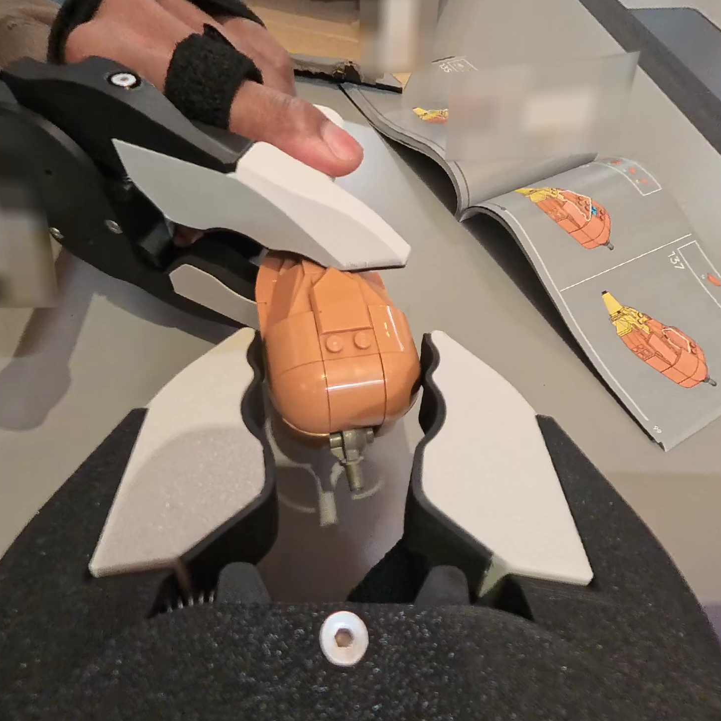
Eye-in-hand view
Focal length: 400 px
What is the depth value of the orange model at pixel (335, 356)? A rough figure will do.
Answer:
about 4 inches
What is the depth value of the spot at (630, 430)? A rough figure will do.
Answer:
about 9 inches
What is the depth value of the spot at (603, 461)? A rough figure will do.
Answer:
about 8 inches
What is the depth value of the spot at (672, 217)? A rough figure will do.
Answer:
about 11 inches
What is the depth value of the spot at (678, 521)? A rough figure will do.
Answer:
about 8 inches
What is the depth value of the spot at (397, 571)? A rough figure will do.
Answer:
about 7 inches
